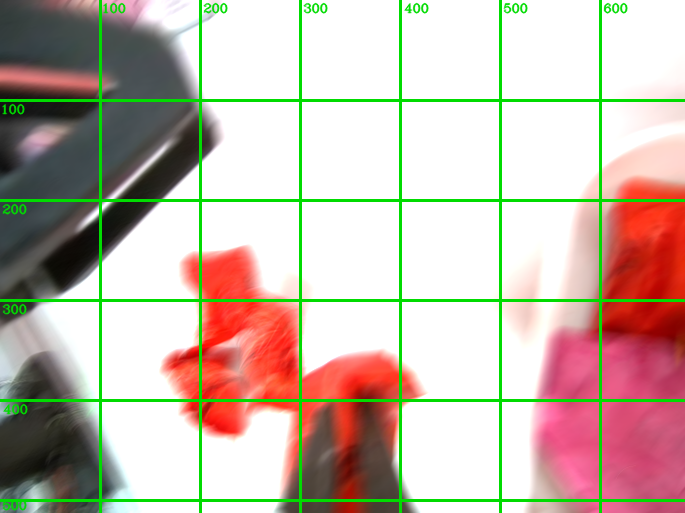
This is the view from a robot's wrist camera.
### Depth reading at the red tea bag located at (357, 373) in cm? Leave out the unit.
9

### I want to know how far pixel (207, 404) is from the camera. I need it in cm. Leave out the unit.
23

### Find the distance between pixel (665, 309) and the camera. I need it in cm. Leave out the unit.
14

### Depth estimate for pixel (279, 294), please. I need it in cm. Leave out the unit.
26

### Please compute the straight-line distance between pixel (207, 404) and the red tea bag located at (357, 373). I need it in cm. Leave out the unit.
19

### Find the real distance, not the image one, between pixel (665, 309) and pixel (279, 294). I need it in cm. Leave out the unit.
25

